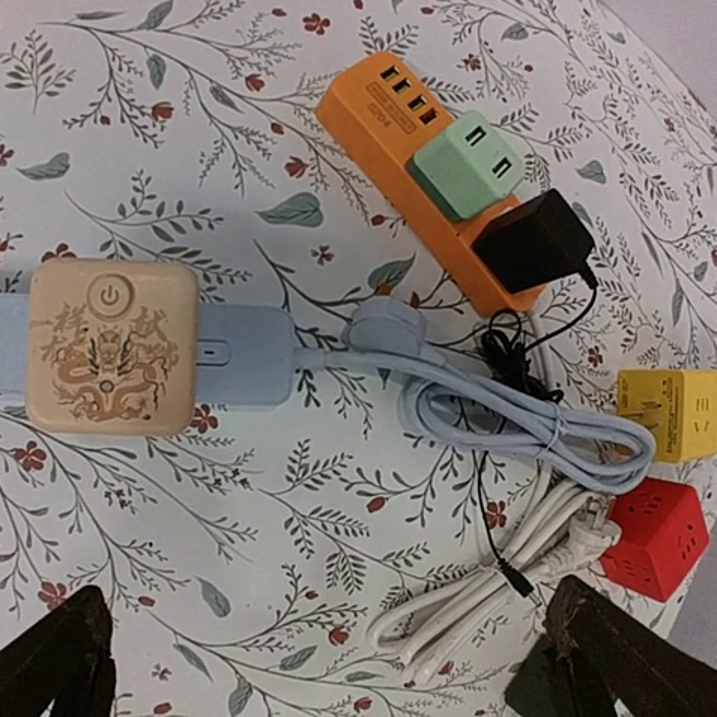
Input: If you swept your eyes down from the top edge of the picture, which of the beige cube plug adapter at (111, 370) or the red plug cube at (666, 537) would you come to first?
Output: The beige cube plug adapter.
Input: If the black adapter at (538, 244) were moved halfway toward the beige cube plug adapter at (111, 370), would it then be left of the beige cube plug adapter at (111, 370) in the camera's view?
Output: No.
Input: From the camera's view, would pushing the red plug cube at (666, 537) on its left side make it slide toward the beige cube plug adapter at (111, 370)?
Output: No.
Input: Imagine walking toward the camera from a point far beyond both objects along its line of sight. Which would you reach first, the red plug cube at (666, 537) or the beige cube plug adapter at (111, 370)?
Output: The red plug cube.
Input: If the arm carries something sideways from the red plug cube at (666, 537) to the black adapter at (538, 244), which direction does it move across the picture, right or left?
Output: Left.
